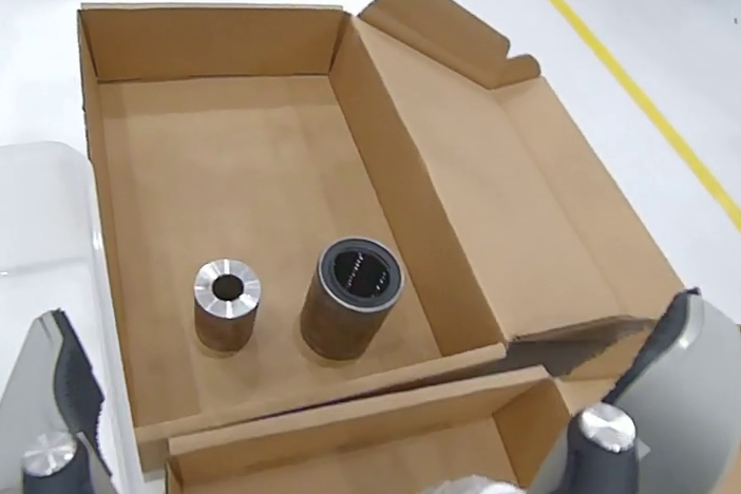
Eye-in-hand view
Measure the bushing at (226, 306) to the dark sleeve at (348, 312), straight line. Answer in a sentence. The bushing and the dark sleeve are 69 millimeters apart.
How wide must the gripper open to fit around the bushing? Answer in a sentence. The width of the bushing is 36 millimeters.
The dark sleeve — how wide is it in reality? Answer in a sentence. The true width of the dark sleeve is 49 millimeters.
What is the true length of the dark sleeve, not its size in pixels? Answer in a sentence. The span of the dark sleeve along its longest direction is 83 millimeters.
